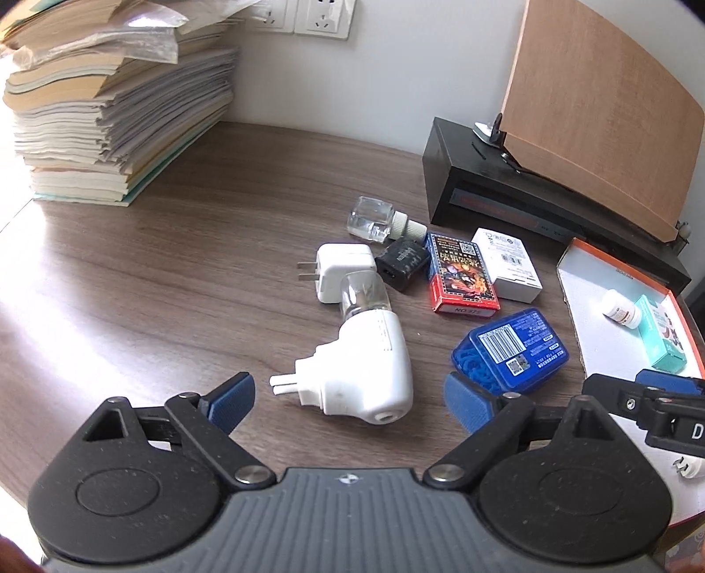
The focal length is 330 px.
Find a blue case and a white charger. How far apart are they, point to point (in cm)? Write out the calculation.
Blue case: at (512, 353), depth ≈ 21.4 cm
White charger: at (336, 259), depth ≈ 23.1 cm
Gap in the image plane ≈ 14.3 cm
Depth gap = 23.1 - 21.4 = 1.7 cm
Distance = sqrt(gap in the image plane^2 + depth gap^2) = sqrt(14.3^2 + 1.7^2) = 14.4 cm
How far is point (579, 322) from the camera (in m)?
0.296
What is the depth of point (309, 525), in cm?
4.6
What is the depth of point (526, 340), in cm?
22.3
